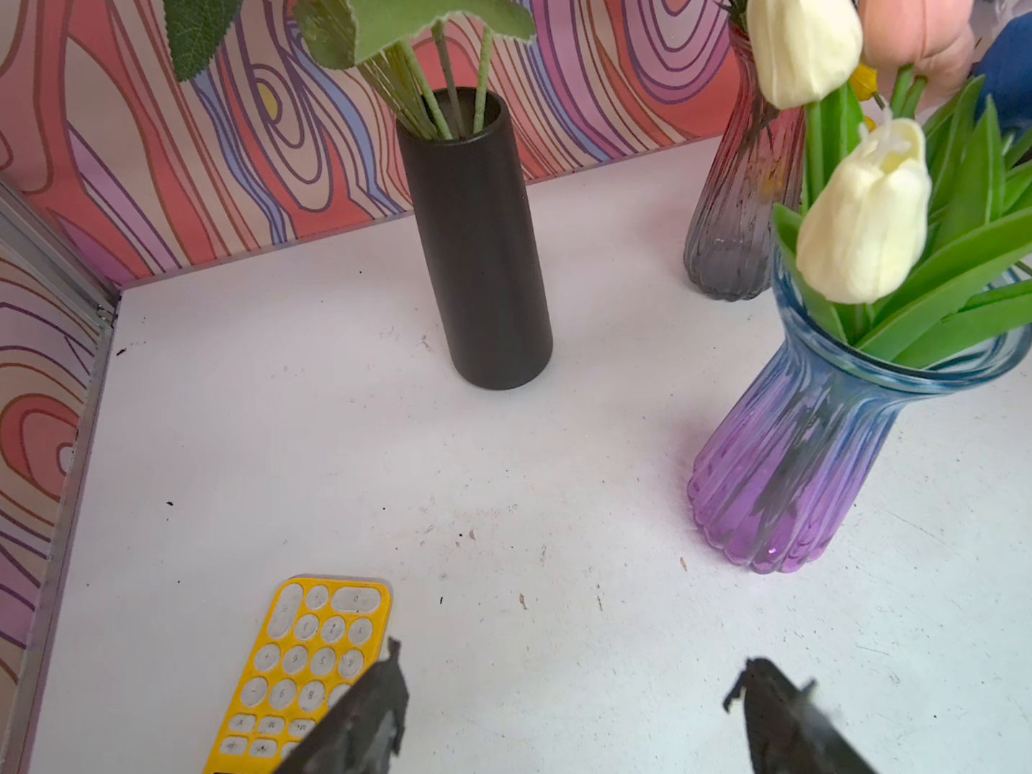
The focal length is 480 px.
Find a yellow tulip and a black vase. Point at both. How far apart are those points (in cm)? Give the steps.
Yellow tulip: at (860, 245), depth ≈ 13.2 cm
Black vase: at (466, 182), depth ≈ 30.0 cm
Gap in the image plane ≈ 17.0 cm
Depth gap = 30.0 − 13.2 = 16.8 cm
Straight-line distance = √(gap in the image plane² + depth gap²) = √(17.0² + 16.8²) = 23.9 cm
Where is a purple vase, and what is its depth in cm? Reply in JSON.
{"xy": [783, 464], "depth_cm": 26.7}
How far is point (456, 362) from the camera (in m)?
0.439
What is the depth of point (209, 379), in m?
0.469
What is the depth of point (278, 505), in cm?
39.6
